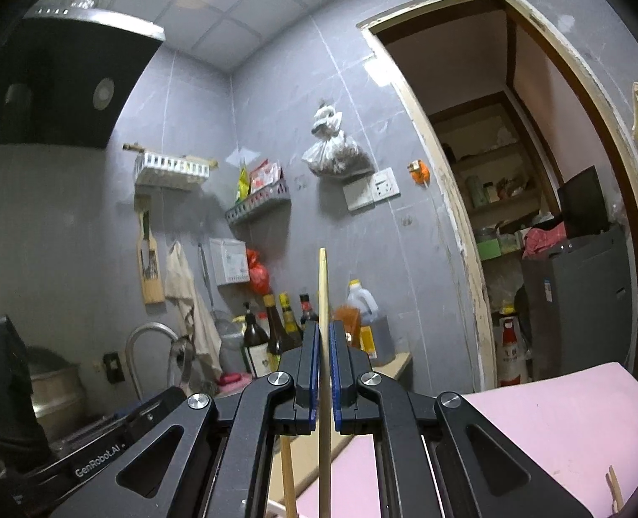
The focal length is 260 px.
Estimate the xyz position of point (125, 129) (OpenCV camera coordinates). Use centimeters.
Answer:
(-68.1, -45.7, 62.8)

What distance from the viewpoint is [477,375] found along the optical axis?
0.589 m

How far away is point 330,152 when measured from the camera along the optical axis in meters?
0.722

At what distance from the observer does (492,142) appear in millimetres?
1517

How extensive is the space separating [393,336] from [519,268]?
1423mm

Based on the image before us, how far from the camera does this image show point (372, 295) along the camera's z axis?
761 mm

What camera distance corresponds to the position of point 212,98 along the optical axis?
101.2cm

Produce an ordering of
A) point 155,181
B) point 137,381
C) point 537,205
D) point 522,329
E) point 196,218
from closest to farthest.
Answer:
point 137,381, point 155,181, point 196,218, point 522,329, point 537,205

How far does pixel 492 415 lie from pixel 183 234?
0.930m

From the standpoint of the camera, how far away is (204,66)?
3.287ft

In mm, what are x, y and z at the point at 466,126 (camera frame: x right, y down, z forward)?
(1180, -1069, 1617)

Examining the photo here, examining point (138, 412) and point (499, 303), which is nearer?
point (138, 412)

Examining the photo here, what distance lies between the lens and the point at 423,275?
678 millimetres

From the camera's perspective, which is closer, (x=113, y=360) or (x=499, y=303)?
(x=113, y=360)

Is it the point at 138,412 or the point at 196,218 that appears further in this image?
the point at 196,218

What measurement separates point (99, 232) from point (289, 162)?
0.705 meters

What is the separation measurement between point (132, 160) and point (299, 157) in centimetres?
60.5

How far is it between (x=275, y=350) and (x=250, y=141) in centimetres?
87.4

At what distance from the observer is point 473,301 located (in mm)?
608

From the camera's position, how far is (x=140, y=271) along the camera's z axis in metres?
0.620

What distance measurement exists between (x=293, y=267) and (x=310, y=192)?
0.274 m

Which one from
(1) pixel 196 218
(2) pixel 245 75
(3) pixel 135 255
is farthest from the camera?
(2) pixel 245 75

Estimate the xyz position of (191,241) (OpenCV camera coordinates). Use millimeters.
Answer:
(-432, -61, 802)
